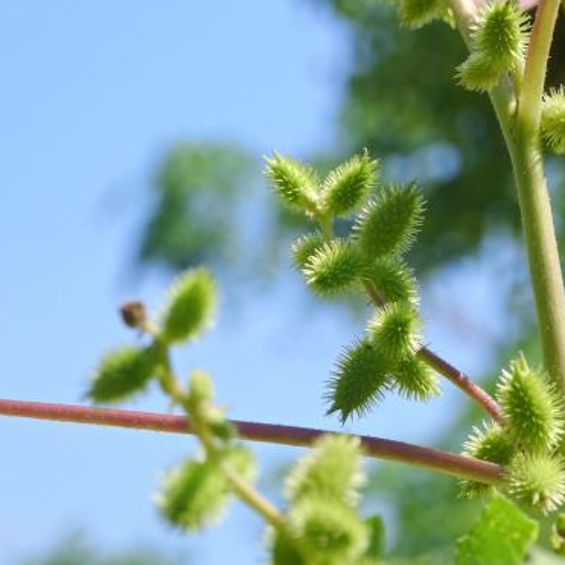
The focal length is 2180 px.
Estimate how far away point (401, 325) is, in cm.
53.2
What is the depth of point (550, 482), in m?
0.51
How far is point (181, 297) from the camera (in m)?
0.47
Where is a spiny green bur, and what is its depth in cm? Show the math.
Pixel: (189, 306)
Opposite edges: (171, 343), (206, 270)
Size in the image = √((206 − 171)² + (343 − 270)²) = 81 px
Real size ≈ 1.7 cm
Depth = focal length × real size / size in the image = 2180 × 1.7 / 81 = 45.8 cm
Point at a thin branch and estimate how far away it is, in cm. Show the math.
Pixel: (448, 369)
Opposite edges: (363, 285), (503, 421)
Size in the image = √((503 − 363)² + (421 − 285)²) = 195 px
Real size ≈ 4.9 cm
Depth = focal length × real size / size in the image = 2180 × 4.9 / 195 = 54.8 cm
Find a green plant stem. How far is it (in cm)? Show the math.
Pixel: (218, 456)
Opposite edges: (159, 370), (305, 558)
Size in the image = √((305 − 159)² + (558 − 370)²) = 238 px
Real size ≈ 4.9 cm
Depth = focal length × real size / size in the image = 2180 × 4.9 / 238 = 44.9 cm
